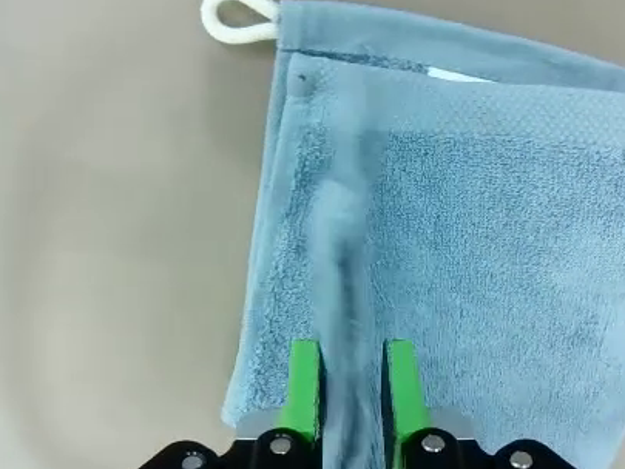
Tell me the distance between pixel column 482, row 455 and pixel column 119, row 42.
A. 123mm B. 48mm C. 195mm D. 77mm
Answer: C
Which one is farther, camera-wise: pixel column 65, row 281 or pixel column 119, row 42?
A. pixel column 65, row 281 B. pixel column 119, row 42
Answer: A
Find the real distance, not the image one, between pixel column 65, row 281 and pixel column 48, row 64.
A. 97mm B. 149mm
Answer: A
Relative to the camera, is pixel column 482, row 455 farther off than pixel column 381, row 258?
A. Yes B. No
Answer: B
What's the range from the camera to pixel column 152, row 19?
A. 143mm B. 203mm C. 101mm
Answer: B
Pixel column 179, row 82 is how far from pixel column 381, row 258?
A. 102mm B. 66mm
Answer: A
